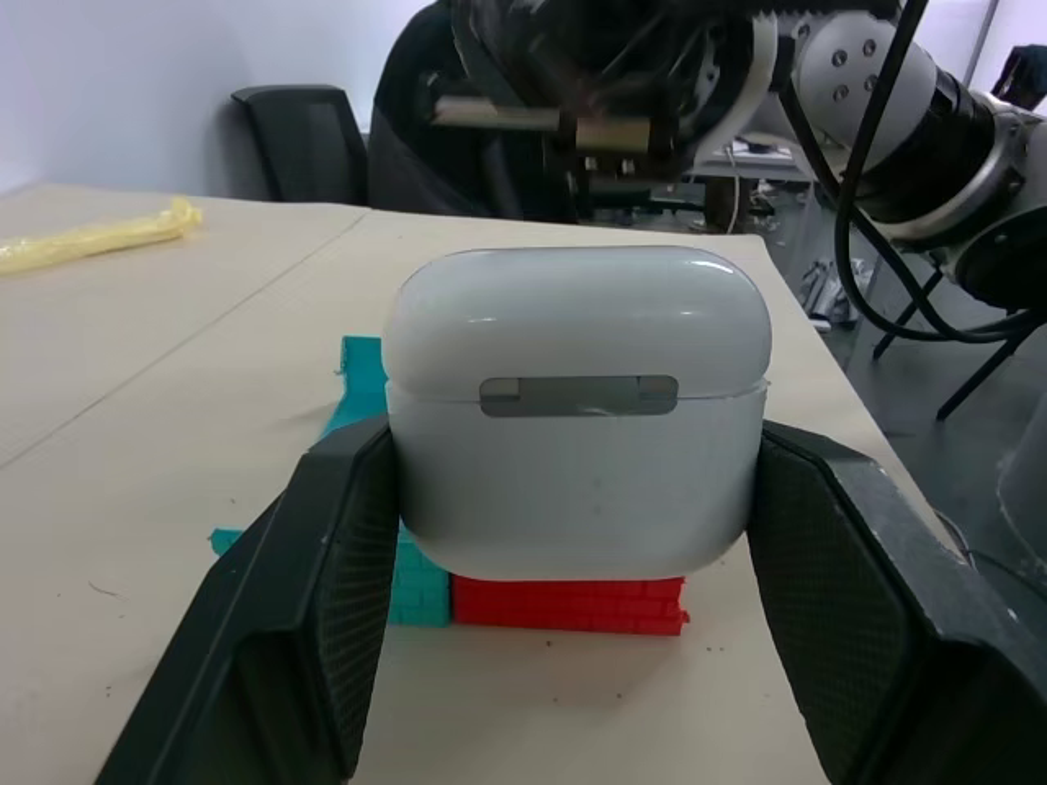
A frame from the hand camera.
Width across the white case, please. Measure in millimetres. Digits only.
Answer: 50
Estimate the distance from the camera to the white case. Measure in millimetres. Digits only.
Answer: 86
